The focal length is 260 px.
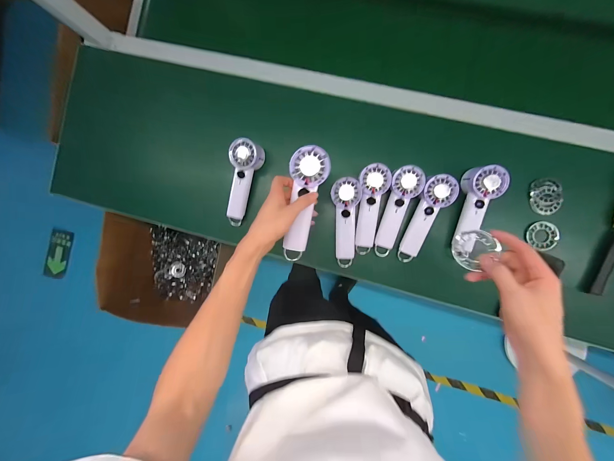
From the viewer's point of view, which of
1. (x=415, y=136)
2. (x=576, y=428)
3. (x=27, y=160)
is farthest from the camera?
(x=27, y=160)

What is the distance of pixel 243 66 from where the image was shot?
2.438ft

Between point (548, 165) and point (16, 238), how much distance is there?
2552mm

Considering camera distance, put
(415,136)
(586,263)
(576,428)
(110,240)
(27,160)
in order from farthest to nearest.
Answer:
1. (27,160)
2. (110,240)
3. (415,136)
4. (586,263)
5. (576,428)

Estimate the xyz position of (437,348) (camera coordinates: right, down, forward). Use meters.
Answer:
(0.326, 0.295, 0.647)

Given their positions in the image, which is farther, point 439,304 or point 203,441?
point 439,304

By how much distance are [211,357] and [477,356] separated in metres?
0.576

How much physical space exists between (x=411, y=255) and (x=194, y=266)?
3.458ft

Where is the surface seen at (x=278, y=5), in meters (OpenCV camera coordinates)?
(-0.075, -0.592, 0.680)

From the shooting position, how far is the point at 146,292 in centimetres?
119.5

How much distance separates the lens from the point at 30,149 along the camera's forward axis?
1441 millimetres

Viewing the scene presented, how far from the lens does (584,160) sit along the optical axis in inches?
21.37

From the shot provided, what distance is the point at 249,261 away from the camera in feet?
1.225

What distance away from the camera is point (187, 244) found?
1.239 meters

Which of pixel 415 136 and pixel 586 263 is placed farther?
pixel 415 136

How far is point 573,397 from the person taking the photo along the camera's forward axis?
27.4cm

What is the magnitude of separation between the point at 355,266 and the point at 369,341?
0.346 m

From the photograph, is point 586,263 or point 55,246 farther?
point 55,246

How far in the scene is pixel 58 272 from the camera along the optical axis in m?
1.680

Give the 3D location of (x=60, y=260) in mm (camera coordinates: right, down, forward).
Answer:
(-1496, 179, 1567)

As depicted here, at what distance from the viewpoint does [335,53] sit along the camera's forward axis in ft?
2.426

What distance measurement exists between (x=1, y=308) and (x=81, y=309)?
416 mm

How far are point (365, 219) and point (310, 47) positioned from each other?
21.06 inches
